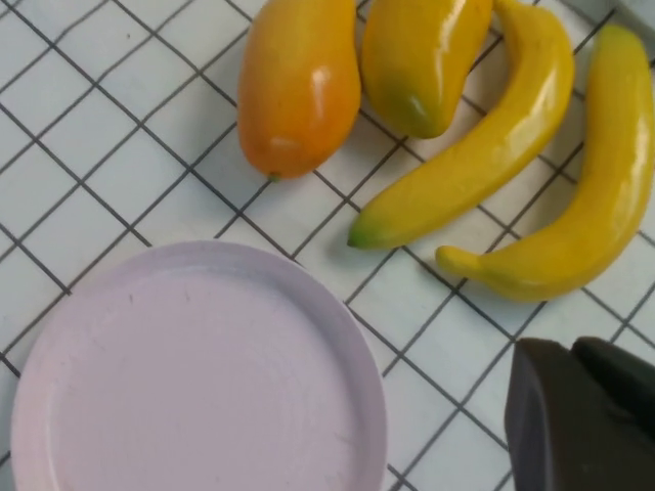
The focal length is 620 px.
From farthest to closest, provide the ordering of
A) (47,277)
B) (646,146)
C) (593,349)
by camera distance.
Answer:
1. (47,277)
2. (646,146)
3. (593,349)

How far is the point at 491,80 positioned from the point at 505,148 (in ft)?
0.209

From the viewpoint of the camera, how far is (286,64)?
298mm

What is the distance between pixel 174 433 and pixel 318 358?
81mm

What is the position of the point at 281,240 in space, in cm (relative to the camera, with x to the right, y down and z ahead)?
(-2.3, -0.7, 33.5)

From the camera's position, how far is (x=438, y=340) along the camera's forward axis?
1.044 feet

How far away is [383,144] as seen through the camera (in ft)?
1.134

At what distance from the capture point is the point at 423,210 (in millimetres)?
307

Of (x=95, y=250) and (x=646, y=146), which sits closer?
(x=646, y=146)

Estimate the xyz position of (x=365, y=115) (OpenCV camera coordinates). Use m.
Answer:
(0.024, -0.079, 0.350)

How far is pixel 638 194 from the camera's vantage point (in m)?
0.302

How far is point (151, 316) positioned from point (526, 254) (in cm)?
19.3

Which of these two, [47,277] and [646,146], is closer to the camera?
[646,146]

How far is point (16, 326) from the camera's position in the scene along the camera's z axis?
33.1 centimetres

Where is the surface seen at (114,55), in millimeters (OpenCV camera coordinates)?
(-123, -117, 366)

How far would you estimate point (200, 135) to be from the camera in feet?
1.156

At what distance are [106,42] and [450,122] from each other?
0.207 meters

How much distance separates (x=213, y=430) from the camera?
313 mm

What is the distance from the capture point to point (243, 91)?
1.014ft

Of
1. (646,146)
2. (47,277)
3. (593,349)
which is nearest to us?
(593,349)

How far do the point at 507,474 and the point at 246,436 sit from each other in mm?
130

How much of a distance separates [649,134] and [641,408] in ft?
0.875

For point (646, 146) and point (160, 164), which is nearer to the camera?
point (646, 146)
